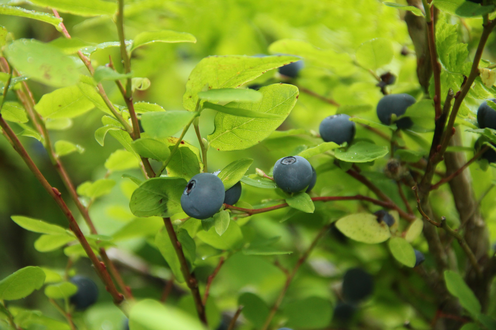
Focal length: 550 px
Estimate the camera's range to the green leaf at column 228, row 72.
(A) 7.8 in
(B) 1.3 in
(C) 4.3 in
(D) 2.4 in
(C)
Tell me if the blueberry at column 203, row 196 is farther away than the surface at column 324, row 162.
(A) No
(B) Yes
(A)
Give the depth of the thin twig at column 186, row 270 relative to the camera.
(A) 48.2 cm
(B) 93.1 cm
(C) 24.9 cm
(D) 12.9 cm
(D)
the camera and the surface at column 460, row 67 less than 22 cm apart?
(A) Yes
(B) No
(A)
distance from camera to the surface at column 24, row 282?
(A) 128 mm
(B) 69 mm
(A)
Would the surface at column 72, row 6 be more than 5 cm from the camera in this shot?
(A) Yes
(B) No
(A)
